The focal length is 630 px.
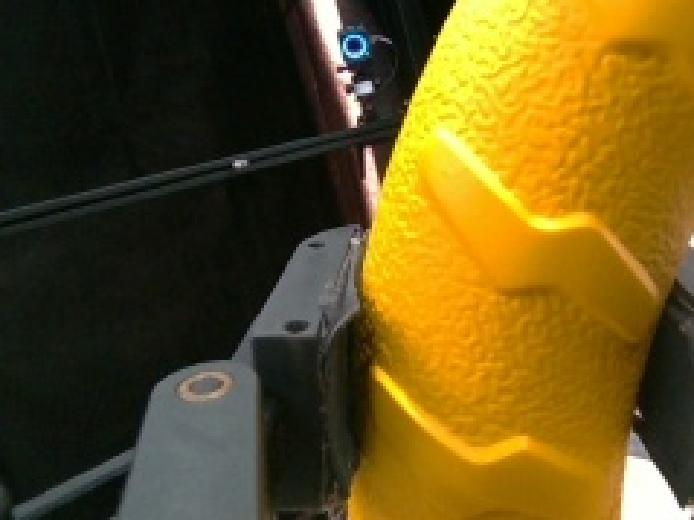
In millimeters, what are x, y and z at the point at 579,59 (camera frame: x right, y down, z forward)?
(23, -20, 59)

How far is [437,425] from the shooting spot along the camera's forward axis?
7.5 cm

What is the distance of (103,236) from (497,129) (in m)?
1.285

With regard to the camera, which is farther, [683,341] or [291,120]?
[291,120]

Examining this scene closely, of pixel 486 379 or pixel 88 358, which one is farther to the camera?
pixel 88 358

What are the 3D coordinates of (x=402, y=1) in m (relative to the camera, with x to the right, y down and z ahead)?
(0.134, -0.615, 1.477)

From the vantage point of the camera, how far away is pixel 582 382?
2.77 inches

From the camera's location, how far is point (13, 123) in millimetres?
1171

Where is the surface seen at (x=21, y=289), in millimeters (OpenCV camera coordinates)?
(-565, 50, 1205)

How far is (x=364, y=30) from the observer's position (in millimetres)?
1502

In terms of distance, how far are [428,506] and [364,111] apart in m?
1.493

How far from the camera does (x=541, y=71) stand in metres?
0.061

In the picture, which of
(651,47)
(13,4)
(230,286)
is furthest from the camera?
(230,286)

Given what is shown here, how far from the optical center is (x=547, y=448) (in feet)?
0.238

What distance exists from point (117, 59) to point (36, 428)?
69.3 centimetres

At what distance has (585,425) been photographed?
72mm

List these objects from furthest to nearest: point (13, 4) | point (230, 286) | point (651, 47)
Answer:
1. point (230, 286)
2. point (13, 4)
3. point (651, 47)

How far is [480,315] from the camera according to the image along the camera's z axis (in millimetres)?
69

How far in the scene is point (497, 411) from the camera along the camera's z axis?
7.2 centimetres

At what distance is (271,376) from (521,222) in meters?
0.033

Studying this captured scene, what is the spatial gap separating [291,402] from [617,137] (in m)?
0.046

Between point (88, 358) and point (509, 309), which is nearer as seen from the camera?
point (509, 309)

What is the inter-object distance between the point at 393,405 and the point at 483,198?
29mm
